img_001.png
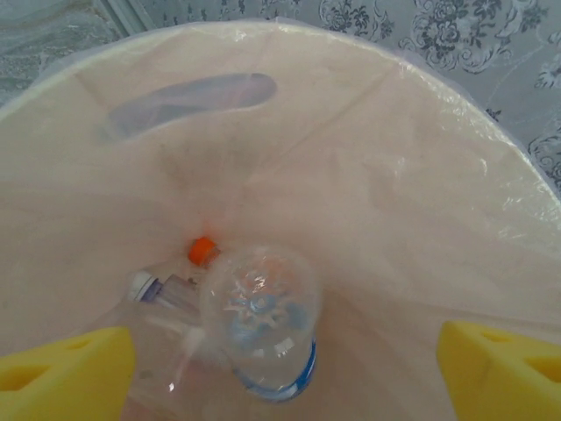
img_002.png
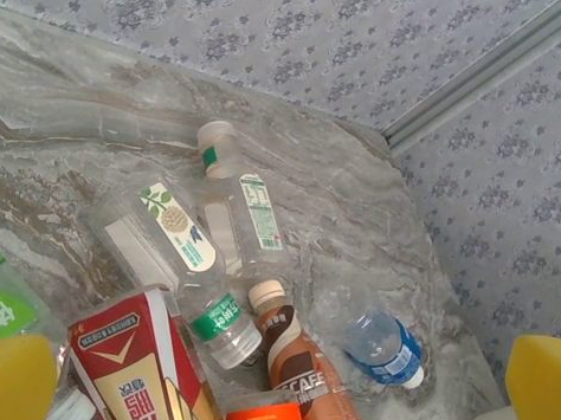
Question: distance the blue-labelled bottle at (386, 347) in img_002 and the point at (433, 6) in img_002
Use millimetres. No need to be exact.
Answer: 445

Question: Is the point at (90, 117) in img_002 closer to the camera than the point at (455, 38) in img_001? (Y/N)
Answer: N

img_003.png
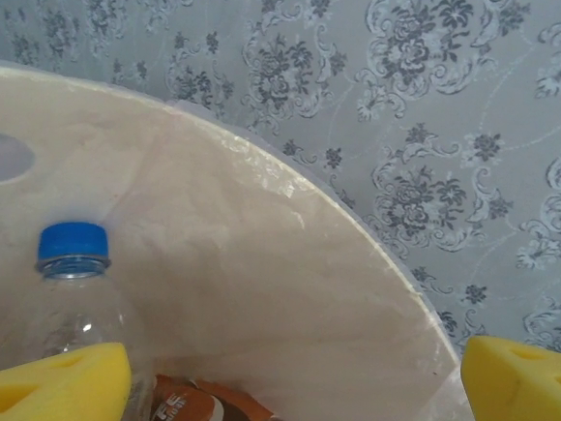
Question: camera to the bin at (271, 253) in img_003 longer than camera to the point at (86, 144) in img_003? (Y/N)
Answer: Y

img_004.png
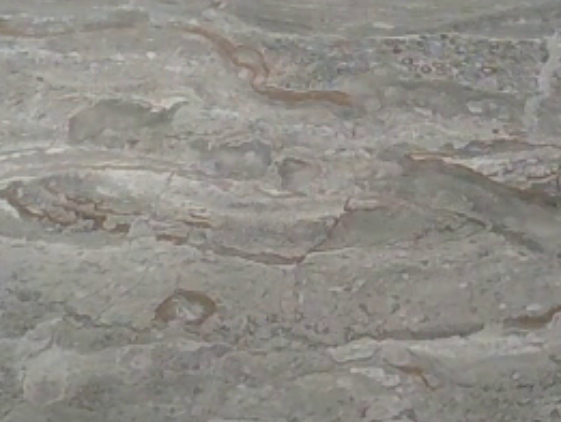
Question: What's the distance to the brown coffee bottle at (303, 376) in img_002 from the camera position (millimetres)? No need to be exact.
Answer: 378

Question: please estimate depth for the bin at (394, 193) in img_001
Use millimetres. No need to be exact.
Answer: 207

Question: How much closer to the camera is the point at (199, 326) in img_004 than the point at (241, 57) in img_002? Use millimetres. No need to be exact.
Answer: 389

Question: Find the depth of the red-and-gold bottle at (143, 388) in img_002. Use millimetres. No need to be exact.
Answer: 274

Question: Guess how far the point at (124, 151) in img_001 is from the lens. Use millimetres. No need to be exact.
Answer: 159

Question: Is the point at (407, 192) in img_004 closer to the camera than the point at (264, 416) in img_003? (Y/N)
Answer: N

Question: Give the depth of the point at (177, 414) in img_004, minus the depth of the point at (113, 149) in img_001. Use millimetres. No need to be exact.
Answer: 32

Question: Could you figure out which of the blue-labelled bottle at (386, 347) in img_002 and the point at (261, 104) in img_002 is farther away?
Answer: point at (261, 104) in img_002

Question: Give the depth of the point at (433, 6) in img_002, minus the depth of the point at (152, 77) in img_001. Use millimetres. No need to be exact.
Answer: 480

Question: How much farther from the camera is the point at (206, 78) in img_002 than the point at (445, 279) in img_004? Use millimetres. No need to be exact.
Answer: 363

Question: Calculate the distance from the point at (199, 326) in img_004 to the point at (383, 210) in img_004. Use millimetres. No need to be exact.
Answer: 63

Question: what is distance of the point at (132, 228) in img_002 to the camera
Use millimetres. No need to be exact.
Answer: 340

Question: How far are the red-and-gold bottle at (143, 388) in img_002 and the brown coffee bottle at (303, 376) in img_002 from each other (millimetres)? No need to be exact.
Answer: 146

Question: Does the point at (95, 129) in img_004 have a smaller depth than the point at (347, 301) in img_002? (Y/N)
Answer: Y

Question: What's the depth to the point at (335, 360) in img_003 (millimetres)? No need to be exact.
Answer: 186

